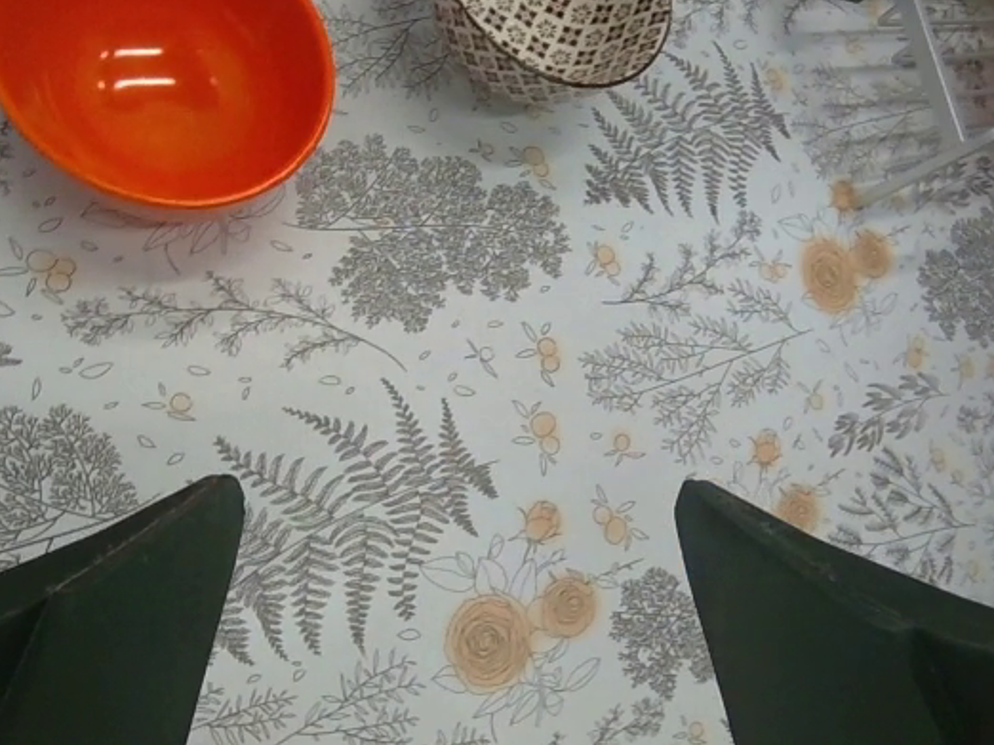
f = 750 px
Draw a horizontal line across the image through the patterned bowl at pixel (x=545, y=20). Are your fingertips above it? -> No
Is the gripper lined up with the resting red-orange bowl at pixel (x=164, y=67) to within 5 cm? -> No
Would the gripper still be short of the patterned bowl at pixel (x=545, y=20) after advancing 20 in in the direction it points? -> No
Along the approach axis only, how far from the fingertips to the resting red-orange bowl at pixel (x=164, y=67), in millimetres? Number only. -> 196
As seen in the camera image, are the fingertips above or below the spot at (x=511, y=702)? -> Above
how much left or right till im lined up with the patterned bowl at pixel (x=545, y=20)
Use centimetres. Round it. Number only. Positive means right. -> 4
